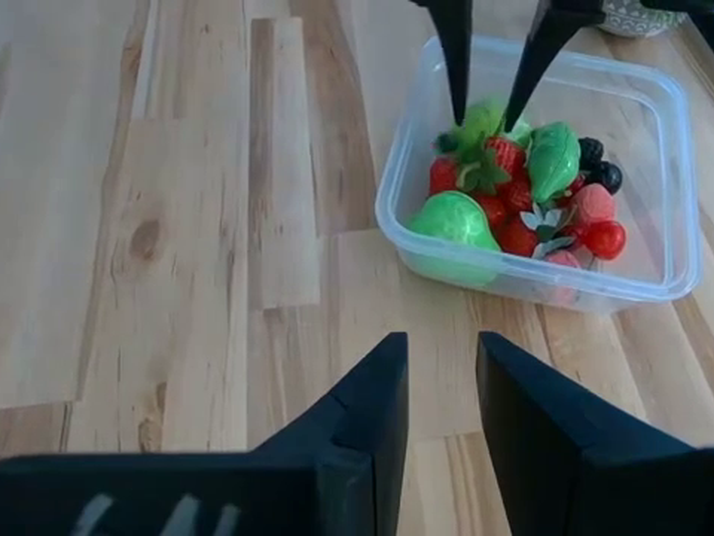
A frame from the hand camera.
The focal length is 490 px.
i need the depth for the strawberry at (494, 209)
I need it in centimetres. 30.3 cm
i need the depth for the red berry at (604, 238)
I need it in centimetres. 30.4 cm
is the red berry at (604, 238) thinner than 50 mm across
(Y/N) Y
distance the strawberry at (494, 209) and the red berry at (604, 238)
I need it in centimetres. 7.2 cm
